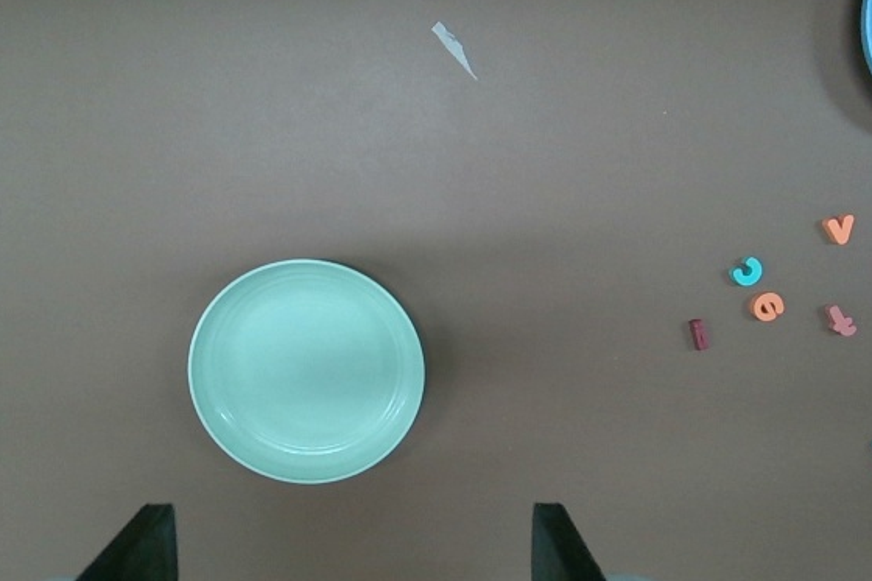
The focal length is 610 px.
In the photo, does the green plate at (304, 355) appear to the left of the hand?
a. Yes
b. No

a

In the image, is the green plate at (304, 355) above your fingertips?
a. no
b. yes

b

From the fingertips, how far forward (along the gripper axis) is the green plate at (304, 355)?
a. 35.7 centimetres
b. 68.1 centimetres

a

